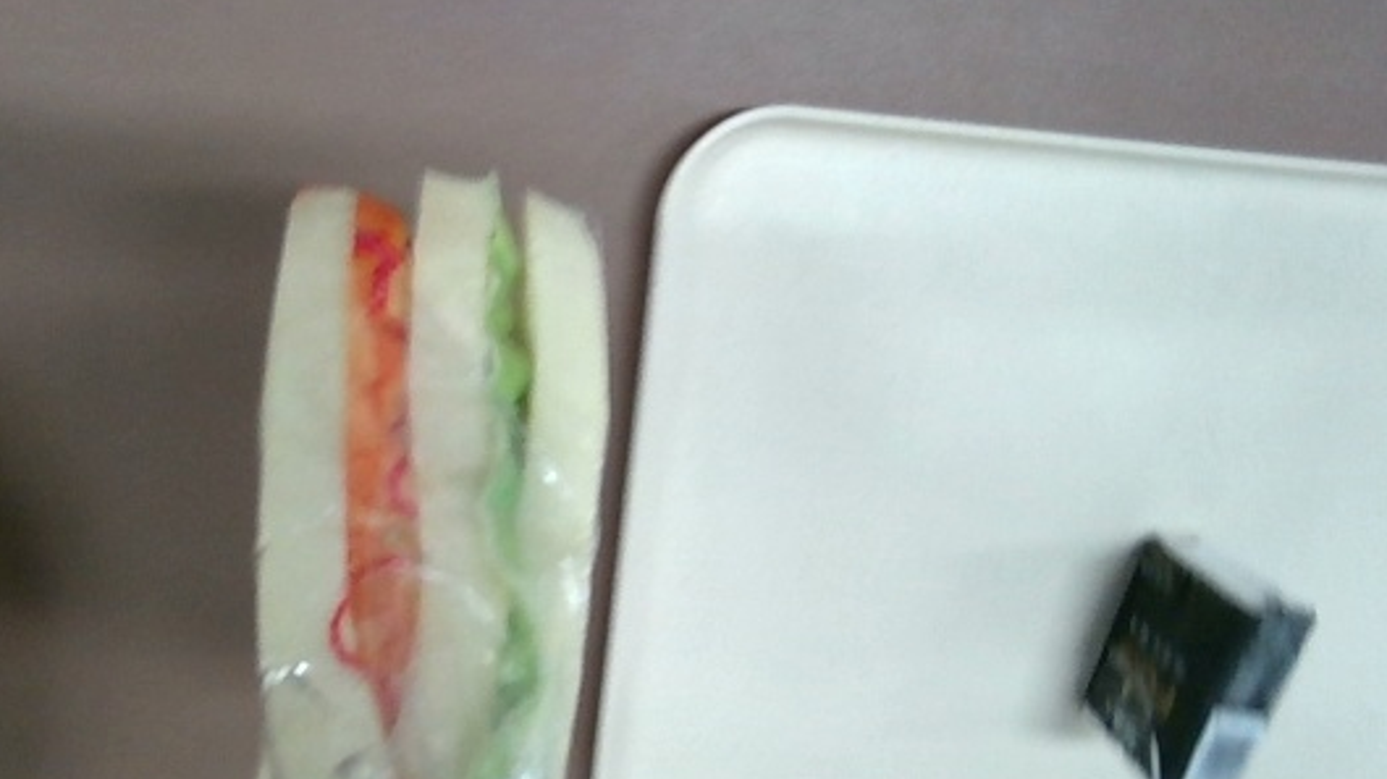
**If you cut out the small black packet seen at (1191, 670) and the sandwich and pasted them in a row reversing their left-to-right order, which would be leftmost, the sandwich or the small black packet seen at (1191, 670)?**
The small black packet.

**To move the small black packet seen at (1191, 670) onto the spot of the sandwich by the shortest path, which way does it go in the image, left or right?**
Left.

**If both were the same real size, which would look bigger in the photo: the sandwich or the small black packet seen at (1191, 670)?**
The sandwich.

